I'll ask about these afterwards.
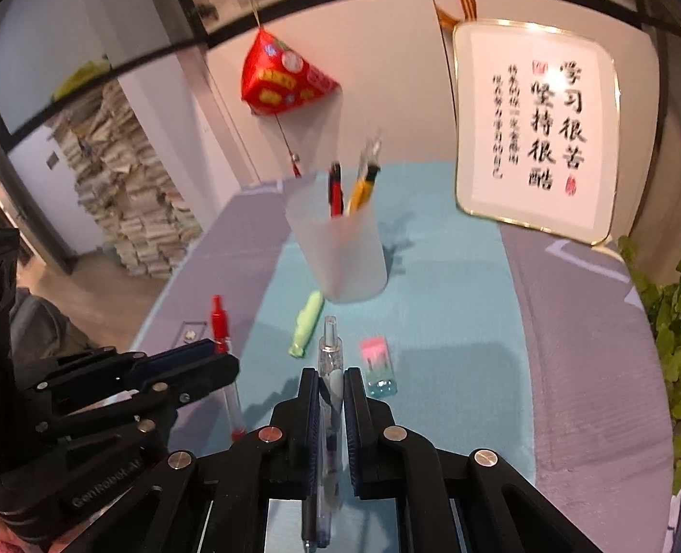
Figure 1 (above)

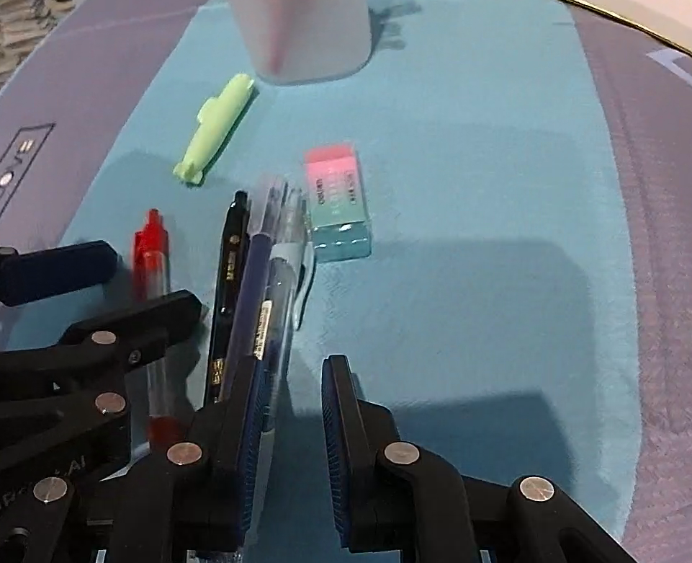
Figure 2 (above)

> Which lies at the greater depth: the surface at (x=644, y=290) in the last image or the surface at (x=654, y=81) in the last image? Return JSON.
{"value": "surface at (x=654, y=81) in the last image"}
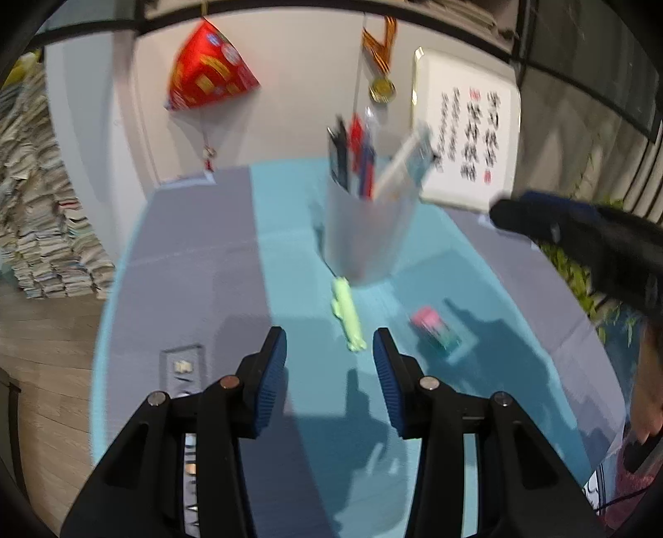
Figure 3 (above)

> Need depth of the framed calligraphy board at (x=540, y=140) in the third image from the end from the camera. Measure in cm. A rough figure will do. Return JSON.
{"value_cm": 24}
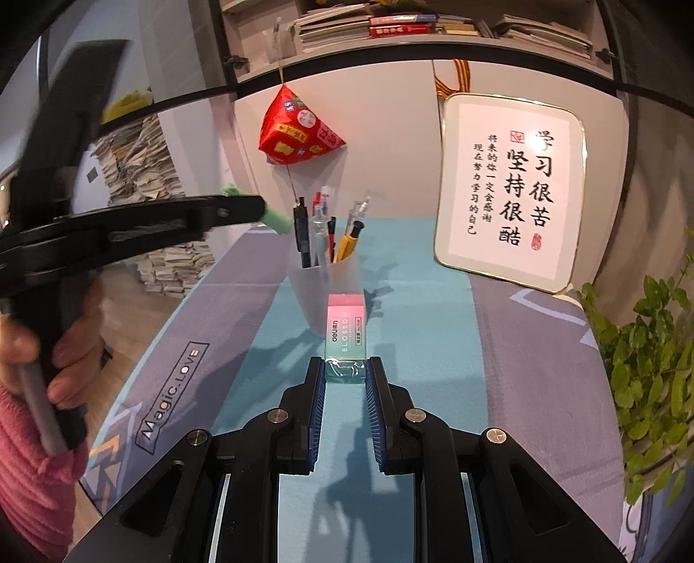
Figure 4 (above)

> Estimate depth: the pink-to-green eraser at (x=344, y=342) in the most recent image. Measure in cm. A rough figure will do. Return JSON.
{"value_cm": 13}
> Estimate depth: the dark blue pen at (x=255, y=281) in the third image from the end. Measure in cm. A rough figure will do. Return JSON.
{"value_cm": 15}
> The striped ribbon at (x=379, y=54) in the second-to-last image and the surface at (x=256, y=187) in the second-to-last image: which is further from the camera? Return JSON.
{"value": "striped ribbon at (x=379, y=54) in the second-to-last image"}
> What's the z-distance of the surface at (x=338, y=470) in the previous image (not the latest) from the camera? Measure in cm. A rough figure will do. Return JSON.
{"value_cm": 13}
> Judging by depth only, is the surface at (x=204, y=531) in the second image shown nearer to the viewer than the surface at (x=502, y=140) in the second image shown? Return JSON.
{"value": true}
